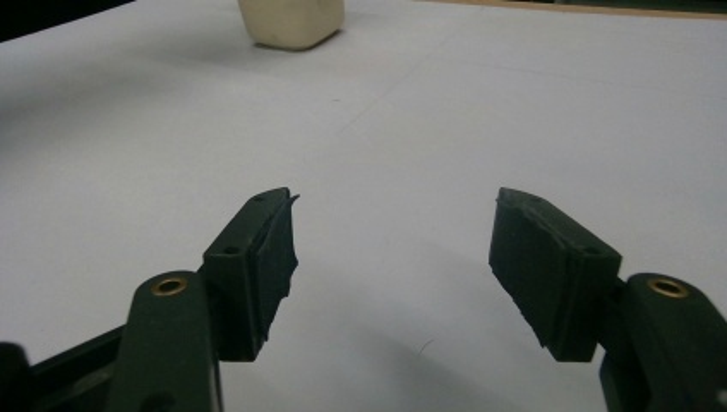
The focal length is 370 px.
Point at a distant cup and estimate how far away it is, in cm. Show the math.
Pixel: (292, 21)
Edge pixels: (246, 25), (342, 25)
Size in pixels = 342 - 246 = 96 px
True size ≈ 9.1 cm
Distance = focal length × true size / size in pixels = 370 × 9.1 / 96 = 35.1 cm
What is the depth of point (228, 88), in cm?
30.1
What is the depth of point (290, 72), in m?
0.31
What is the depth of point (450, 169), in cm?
20.2
